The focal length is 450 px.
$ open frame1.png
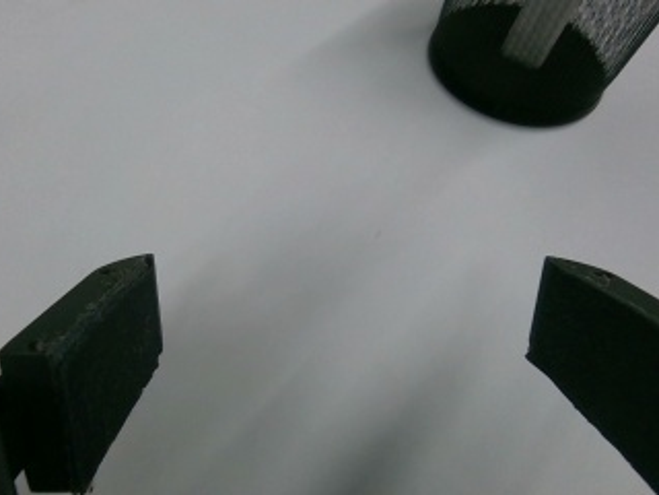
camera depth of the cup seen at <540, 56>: 177 mm
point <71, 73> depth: 196 mm
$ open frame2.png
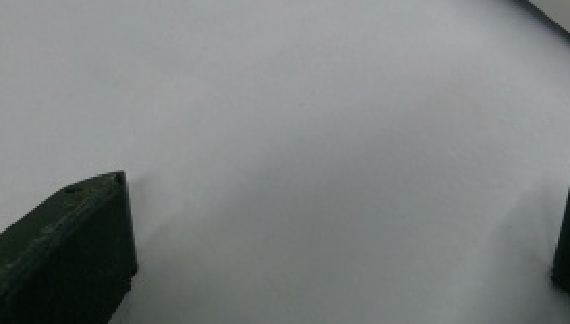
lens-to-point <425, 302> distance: 96 mm
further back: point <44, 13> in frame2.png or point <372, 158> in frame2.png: point <44, 13> in frame2.png
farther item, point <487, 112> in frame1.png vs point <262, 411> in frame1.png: point <487, 112> in frame1.png
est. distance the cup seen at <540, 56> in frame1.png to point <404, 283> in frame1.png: 105 mm
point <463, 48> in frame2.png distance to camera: 123 mm
